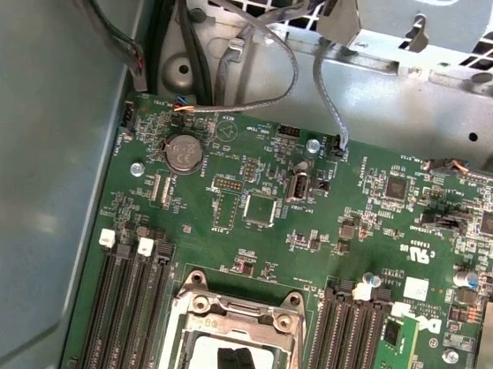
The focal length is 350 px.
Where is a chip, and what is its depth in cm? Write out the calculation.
Pixel: (393, 327)
Edge pixels: (389, 342), (394, 321)
Size in pixels = sqrt((394 - 389)^2 + (342 - 321)^2) = 22 px
Actual size ≈ 1.1 cm
Depth = focal length * actual size / size in pixels = 350 * 1.1 / 22 = 17.5 cm
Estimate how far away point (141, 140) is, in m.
0.20
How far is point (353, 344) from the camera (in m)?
0.19
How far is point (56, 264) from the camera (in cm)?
16.4
